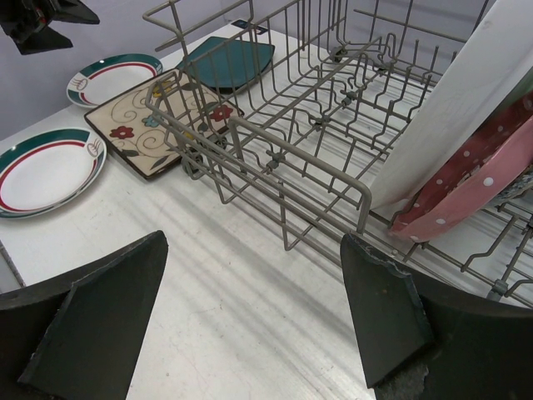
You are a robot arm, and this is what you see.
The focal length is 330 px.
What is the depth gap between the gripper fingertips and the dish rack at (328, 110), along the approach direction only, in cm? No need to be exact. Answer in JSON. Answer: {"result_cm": 38}
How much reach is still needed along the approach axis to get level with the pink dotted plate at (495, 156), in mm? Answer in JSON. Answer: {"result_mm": 98}
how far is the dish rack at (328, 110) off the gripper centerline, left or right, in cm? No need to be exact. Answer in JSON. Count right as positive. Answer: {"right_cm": 11}
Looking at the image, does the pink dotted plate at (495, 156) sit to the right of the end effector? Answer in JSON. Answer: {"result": true}
